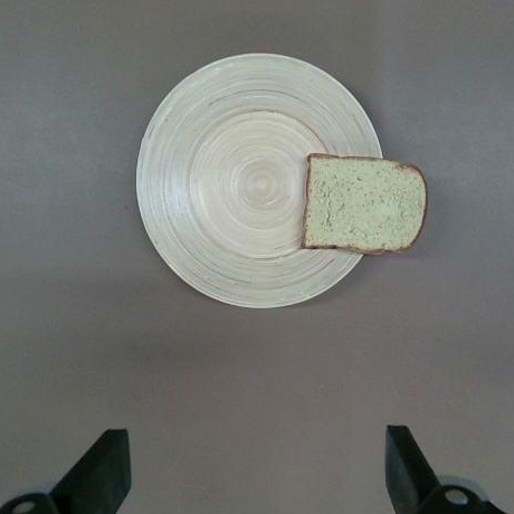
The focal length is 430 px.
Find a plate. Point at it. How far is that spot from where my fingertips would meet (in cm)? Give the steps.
Where the fingertips would meet: pixel (260, 435), depth ≈ 16.4 cm
Plate: pixel (222, 222), depth ≈ 55.3 cm
Ahead = object depth - fingertip depth = 55.3 - 16.4 = 38.9 cm
Right of the fingertips ≈ -7.2 cm
Down from the fingertips ≈ -12.5 cm
Distance = √(ahead² + right² + down²) = √(38.9² + (-7.2)² + (-12.5)²) = 41.5 cm
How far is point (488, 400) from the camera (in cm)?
58.5
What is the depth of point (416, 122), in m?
0.54
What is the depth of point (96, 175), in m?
0.56
